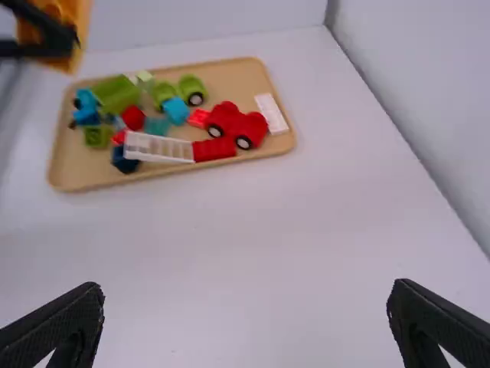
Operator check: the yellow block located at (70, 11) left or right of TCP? Left
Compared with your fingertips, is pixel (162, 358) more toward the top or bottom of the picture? Bottom
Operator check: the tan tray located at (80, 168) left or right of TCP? Left
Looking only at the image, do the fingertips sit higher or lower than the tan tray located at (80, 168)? Lower
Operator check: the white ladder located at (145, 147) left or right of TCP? Left
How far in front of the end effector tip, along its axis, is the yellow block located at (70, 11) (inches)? 5.6 inches
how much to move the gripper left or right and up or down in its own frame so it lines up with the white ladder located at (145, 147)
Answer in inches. Left by 5.9 inches; down by 2.6 inches
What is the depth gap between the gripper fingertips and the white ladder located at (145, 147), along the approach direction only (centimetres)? 35.1 centimetres
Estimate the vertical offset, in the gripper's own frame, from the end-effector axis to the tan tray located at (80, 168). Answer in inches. Down by 3.9 inches
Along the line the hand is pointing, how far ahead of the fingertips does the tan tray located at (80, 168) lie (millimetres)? 351 millimetres
